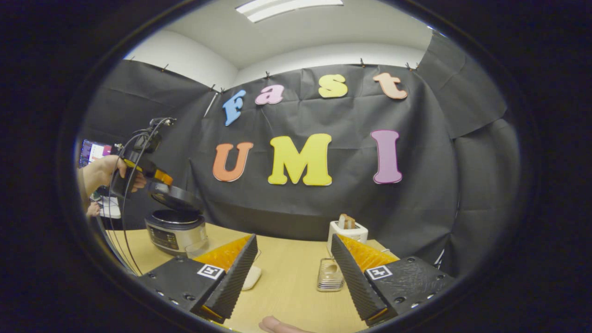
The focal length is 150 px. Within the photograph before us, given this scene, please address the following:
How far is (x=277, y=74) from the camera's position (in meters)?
1.149

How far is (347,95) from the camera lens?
0.854 meters

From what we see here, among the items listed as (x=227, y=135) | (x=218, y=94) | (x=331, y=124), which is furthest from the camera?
(x=218, y=94)

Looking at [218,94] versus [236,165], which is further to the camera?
[218,94]

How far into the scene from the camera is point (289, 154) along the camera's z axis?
0.865 meters

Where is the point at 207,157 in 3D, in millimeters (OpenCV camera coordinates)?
(-708, -101, 1081)

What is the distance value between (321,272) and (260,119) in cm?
105.4

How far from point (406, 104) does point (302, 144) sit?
70.8 centimetres

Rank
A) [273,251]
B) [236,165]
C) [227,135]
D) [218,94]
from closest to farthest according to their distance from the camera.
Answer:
[273,251], [236,165], [227,135], [218,94]

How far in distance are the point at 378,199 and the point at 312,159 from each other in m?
0.416

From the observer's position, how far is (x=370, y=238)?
66.7 centimetres

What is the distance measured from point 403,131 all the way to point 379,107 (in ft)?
0.699

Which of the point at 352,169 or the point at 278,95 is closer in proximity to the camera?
the point at 352,169

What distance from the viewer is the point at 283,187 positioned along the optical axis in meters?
0.832

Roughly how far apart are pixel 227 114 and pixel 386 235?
5.029 ft

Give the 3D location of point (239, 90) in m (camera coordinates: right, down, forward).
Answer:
(-0.539, -0.858, 1.266)

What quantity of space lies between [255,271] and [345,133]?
0.816 metres

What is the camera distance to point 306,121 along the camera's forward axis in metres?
0.893

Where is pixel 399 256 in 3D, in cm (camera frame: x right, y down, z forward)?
(55.4, 51.5, 52.7)

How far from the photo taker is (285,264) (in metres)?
0.460

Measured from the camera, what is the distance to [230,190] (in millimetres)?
940

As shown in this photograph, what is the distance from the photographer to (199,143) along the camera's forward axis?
44.95 inches
